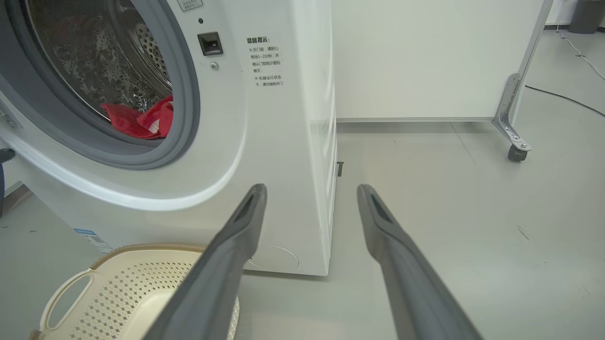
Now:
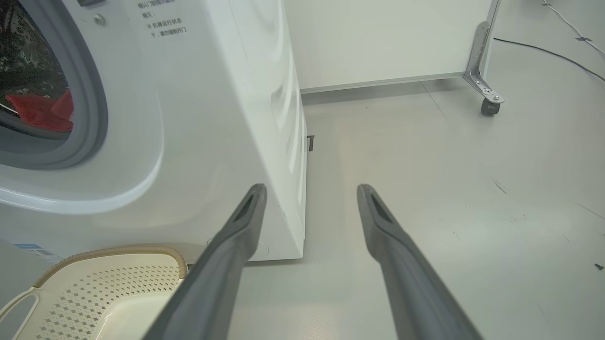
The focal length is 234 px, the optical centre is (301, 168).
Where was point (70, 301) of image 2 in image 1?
[115, 286]
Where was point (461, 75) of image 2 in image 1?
[490, 120]
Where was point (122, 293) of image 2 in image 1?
[158, 286]
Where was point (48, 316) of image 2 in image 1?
[97, 296]
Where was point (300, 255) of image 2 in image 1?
[326, 273]
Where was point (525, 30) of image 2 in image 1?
[557, 80]
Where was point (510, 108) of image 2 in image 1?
[537, 156]
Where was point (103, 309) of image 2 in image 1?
[139, 298]
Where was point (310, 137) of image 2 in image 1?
[339, 163]
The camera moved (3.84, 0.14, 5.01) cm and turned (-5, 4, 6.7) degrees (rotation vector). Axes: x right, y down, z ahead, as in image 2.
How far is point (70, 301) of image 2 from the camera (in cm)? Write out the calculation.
Same point in image 1: (115, 286)
Lens distortion: too large to triangulate
Estimated depth ≈ 37.6 cm
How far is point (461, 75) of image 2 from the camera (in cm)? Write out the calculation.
Same point in image 1: (490, 120)
Lens distortion: small
Corrected for the turn = (490, 120) rotated by (5, -4, -6.7) degrees = (461, 81)
Disparity in y = 81 - 75 = 6 px, too small to triangulate
Estimated depth ≈ 76.1 cm
